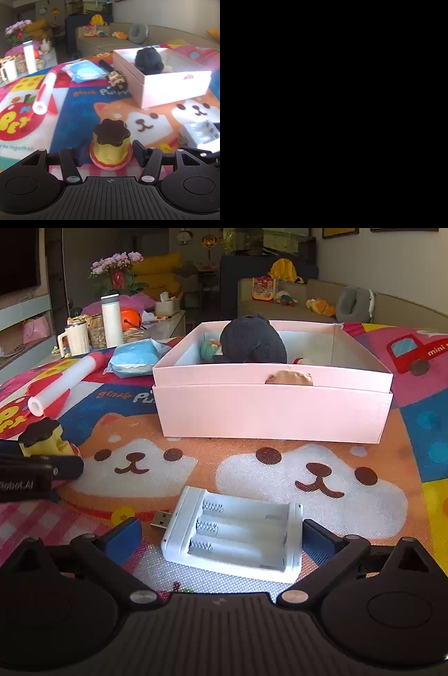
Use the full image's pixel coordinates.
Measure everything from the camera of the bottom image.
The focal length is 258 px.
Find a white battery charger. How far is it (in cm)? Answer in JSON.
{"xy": [233, 535], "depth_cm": 13.8}
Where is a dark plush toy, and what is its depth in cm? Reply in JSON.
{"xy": [252, 340], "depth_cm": 24.0}
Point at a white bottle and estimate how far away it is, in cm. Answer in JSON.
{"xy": [112, 319], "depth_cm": 70.6}
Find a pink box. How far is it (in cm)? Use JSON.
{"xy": [271, 411], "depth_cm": 19.4}
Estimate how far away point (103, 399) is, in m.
0.29
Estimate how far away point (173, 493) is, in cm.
17.6
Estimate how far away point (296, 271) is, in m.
1.88
